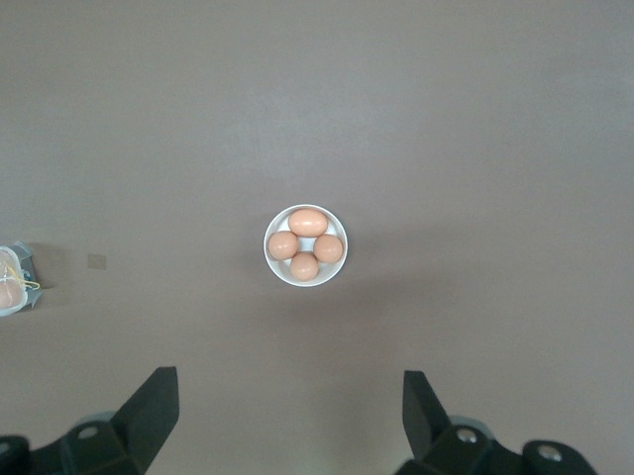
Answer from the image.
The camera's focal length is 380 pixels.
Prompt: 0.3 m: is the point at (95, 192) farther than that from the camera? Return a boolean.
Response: True

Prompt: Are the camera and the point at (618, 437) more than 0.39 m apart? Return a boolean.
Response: True

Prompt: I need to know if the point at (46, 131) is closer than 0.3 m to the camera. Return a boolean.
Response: False

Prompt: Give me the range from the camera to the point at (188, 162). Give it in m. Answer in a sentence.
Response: I'd say 0.574 m.

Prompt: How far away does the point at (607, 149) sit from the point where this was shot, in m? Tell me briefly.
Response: Somewhere near 0.572 m.

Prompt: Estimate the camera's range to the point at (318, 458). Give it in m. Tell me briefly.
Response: 0.658 m, roughly.

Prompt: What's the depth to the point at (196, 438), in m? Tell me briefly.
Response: Around 0.651 m.

